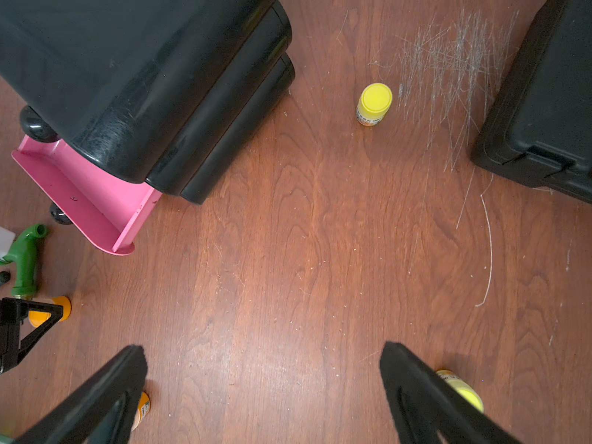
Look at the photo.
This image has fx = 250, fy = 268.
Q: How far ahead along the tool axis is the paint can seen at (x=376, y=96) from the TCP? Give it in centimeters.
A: 24.2 cm
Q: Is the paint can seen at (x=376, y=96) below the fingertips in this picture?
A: No
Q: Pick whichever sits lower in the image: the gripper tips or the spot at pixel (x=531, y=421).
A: The spot at pixel (x=531, y=421)
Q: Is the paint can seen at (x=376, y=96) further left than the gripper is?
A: No
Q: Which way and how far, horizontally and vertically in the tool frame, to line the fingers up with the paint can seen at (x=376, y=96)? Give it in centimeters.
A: 12.0 cm right, 7.8 cm up
